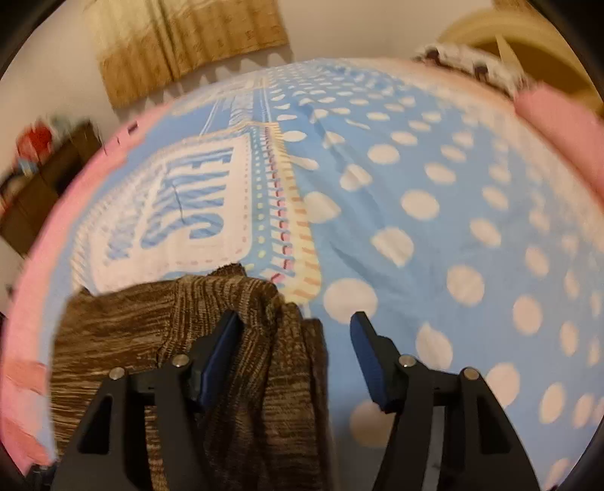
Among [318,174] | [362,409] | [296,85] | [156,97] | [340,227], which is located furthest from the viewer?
[156,97]

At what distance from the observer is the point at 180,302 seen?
107 mm

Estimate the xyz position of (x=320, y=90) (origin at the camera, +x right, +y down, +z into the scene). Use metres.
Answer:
(0.052, -0.328, 0.364)

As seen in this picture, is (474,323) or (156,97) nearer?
(474,323)

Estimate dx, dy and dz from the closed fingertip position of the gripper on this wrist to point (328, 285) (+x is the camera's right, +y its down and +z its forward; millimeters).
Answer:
(19, -20, 6)

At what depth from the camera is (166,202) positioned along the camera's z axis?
219 mm

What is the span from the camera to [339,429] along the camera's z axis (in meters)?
0.088

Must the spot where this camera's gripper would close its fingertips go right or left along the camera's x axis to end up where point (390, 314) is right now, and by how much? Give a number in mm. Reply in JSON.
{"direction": "right", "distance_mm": 52}

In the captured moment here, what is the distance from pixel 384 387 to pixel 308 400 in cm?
3.4

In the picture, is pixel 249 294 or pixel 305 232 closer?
pixel 249 294

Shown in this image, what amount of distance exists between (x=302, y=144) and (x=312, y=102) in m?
0.157

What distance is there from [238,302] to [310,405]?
5.6 centimetres

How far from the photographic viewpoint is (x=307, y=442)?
71mm

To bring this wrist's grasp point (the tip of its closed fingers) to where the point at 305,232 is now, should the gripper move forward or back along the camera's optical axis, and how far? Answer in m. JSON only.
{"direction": "forward", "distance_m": 0.031}

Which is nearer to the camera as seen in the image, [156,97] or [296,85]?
[296,85]

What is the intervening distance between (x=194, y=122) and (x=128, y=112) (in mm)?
1782

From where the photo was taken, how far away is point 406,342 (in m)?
0.107

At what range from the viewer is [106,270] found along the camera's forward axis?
0.180 meters

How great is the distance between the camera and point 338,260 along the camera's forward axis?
0.471ft

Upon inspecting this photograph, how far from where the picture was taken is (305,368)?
94mm

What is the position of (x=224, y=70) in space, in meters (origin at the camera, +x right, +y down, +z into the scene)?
(-0.533, -1.433, 1.271)

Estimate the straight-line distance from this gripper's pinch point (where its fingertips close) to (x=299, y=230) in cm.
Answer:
6.5

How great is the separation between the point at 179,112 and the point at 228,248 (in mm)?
631

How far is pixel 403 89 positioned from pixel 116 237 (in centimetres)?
54.2

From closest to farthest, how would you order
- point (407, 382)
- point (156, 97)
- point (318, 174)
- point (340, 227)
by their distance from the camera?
point (407, 382) < point (340, 227) < point (318, 174) < point (156, 97)

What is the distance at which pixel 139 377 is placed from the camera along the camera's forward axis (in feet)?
0.211

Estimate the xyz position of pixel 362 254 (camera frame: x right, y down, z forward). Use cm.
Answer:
(4.3, -0.2, 14.2)
